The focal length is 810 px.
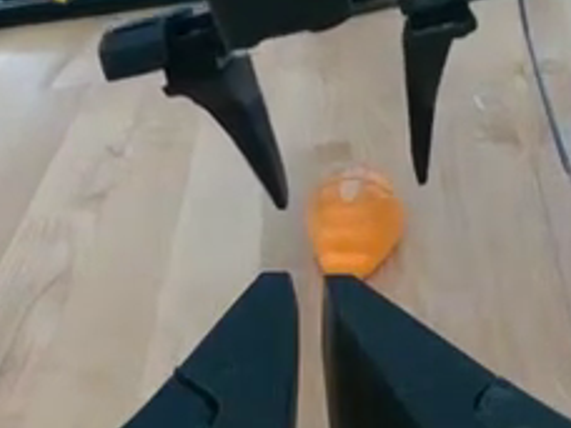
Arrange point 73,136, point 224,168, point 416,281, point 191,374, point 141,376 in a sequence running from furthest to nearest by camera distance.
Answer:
1. point 73,136
2. point 224,168
3. point 416,281
4. point 141,376
5. point 191,374

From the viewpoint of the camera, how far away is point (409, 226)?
0.406 meters

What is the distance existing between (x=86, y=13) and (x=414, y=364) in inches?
28.04

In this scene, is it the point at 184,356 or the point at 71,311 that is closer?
the point at 184,356

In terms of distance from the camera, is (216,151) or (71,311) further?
(216,151)

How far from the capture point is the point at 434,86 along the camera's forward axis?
0.340 metres

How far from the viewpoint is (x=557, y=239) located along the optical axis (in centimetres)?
38.4

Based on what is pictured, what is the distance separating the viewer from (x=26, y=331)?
380 millimetres

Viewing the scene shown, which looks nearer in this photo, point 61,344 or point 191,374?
point 191,374

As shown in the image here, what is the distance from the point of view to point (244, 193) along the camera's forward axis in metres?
0.451

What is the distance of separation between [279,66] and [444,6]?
271 millimetres

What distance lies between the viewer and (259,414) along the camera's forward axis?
6.8cm

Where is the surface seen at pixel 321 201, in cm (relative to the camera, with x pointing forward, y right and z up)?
(38.3, 1.6, 0.6)

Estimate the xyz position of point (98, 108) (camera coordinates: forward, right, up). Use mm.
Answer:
(566, -133, 75)

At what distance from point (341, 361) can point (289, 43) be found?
543mm

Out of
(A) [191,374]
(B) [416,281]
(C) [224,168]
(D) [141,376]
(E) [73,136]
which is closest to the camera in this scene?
(A) [191,374]

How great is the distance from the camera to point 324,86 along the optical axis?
1.792 ft

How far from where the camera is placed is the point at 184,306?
0.379 metres

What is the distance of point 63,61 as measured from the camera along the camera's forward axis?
0.653m

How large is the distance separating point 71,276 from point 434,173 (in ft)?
0.653

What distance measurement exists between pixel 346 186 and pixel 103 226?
14.4 cm

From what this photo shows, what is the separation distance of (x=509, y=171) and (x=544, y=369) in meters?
0.141

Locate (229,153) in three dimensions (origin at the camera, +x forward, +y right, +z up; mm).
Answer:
(490, -35, 37)
